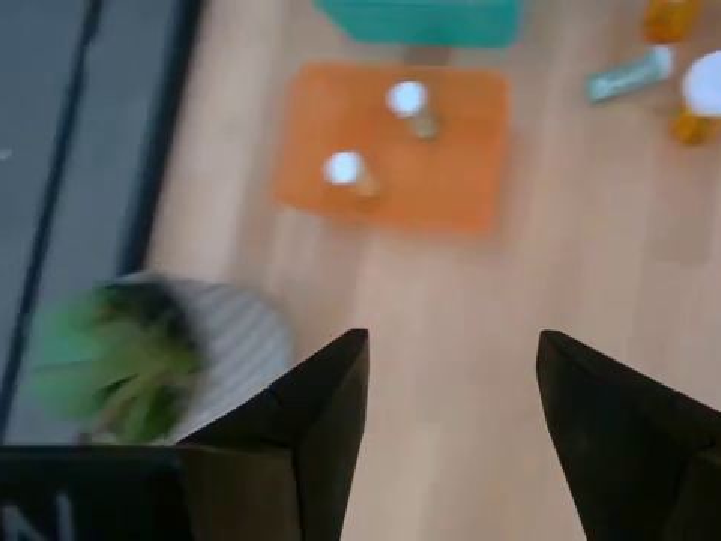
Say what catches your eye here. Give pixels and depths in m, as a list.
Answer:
- orange bin (392,148): 0.458 m

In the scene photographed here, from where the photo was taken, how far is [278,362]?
434 mm

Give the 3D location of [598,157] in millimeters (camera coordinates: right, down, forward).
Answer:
(201, -96, 393)

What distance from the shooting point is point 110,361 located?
0.333 metres

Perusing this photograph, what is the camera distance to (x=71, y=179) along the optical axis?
625 mm

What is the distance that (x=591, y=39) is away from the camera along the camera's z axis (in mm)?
409

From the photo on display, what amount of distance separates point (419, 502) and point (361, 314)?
0.169 meters

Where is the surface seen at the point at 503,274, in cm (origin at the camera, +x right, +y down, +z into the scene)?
(12.3, 0.3, 40.8)

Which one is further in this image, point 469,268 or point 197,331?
point 469,268

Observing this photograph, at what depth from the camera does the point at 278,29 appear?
52.4cm

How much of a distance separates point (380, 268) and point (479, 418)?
15.7 cm

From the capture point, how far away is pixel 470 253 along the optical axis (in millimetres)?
420

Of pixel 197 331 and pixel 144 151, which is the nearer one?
pixel 197 331

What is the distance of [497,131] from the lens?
0.426 meters

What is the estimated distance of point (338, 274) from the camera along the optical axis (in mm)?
460

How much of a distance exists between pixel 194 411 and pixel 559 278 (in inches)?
11.74

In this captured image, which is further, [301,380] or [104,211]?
[104,211]

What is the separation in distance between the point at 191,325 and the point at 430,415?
20.6cm
